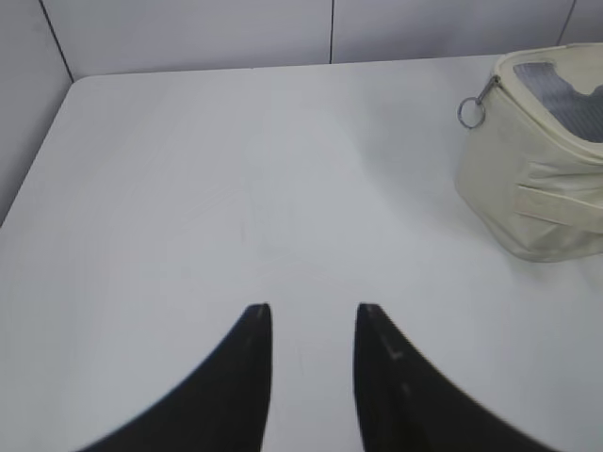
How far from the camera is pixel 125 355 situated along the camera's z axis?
1.241ft

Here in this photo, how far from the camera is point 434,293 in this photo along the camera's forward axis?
0.419 m

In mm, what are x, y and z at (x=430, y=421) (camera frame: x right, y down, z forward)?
(19, 31, 69)

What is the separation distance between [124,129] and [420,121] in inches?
14.80

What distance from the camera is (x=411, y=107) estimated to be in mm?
620

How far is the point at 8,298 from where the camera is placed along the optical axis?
16.39 inches

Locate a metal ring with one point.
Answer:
(470, 112)

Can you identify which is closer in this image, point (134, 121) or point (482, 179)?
point (482, 179)

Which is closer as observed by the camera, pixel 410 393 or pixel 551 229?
pixel 410 393

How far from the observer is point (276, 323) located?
1.304 feet

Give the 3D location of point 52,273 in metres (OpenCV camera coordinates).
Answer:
(-0.231, 0.059, 0.434)

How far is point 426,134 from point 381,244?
193 mm

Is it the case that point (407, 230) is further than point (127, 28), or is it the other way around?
point (127, 28)

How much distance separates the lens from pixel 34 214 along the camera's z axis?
0.486 metres

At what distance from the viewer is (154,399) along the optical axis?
35.4cm

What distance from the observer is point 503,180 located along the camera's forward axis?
43.0cm

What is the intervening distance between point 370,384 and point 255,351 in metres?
0.025

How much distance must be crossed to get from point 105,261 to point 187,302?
9.7 cm
